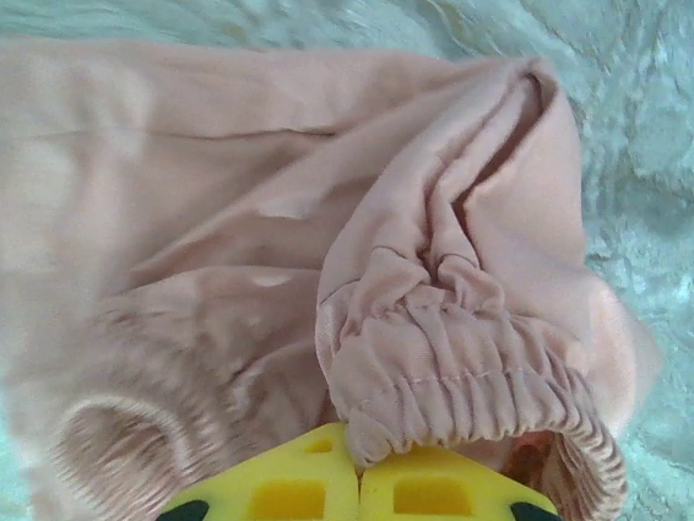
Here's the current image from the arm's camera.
> What's the distance from my viewpoint to the spot at pixel (x=274, y=508)? Tell me briefly.
Estimated at 7.1 centimetres.
> camera to the spot at pixel (x=587, y=451) distance pls
Tell me briefly.
8.5 centimetres, roughly.
> Estimate depth: the spot at pixel (x=33, y=296). Answer in a sentence.
I'd estimate 19.9 centimetres.
> Let me know how far beyond the spot at pixel (x=17, y=513) the spot at pixel (x=655, y=482) sits along the viewing direction. Tell me briefly.
Something like 13.5 centimetres.
> The spot at pixel (x=361, y=153) — depth? Tell me briefly.
Close to 21.6 centimetres.
